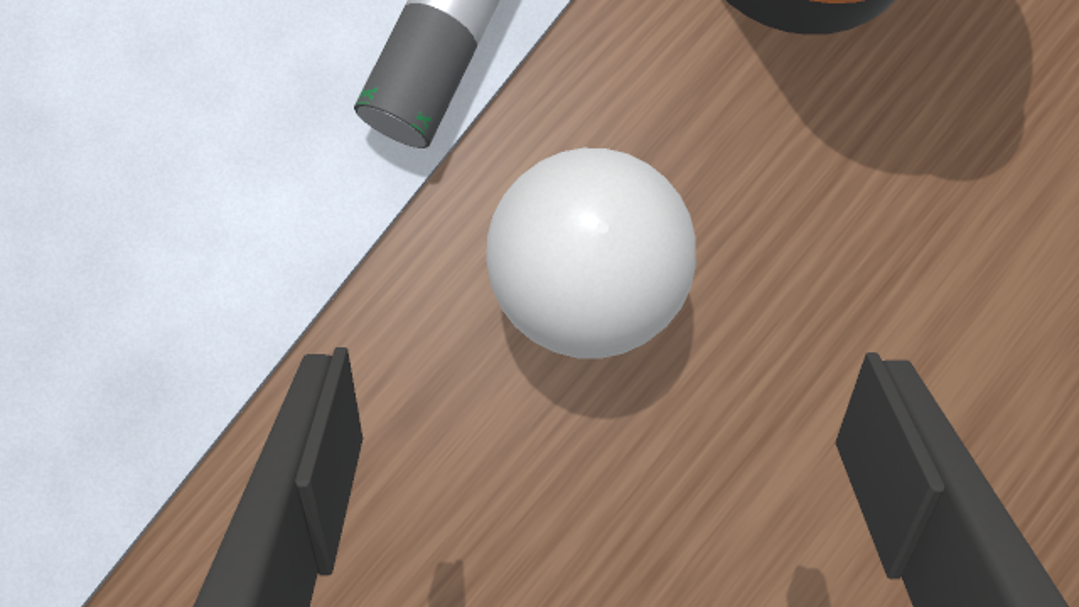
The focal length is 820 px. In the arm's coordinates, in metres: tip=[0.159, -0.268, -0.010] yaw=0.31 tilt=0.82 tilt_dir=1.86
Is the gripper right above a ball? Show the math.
Ball: pixel (590, 253)
Spot straight below the gripper: (565, 411)
Error right in the image ≈ 0.001 m
Error up in the image ≈ 0.027 m
Image right, in the arm's axes = (cos(yaw), sin(yaw)) = (cos(0.31), sin(0.31)) = (0.952, 0.305)
Image up, in the arm's axes = (-sin(yaw), cos(yaw)) = (-0.305, 0.952)
Move = error right · image right + error up · image up = 0.001 · (0.952, 0.305) + 0.027 · (-0.305, 0.952) = (-0.007, 0.026) m
New position = tip + move = (0.159, -0.268) + (-0.007, 0.026) = (0.152, -0.242) m
Length of the move = √((-0.007)² + 0.026²) = 0.027 m
Lined up (within 0.02 m)? 0.027 ≥ 0.02, so no
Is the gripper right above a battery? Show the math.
Battery: pixel (422, 68)
Spot straight below the gripper: (565, 411)
Error right in the image ≈ -0.033 m
Error up in the image ≈ 0.071 m
Image right, in the arm's axes = (cos(yaw), sin(yaw)) = (cos(0.31), sin(0.31)) = (0.952, 0.305)
Image up, in the arm's axes = (-sin(yaw), cos(yaw)) = (-0.305, 0.952)
Move = error right · image right + error up · image up = -0.033 · (0.952, 0.305) + 0.071 · (-0.305, 0.952) = (-0.053, 0.058) m
New position = tip + move = (0.159, -0.268) + (-0.053, 0.058) = (0.106, -0.210) m
Length of the move = √((-0.053)² + 0.058²) = 0.079 m
Lined up (within 0.02 m)? 0.079 ≥ 0.02, so no
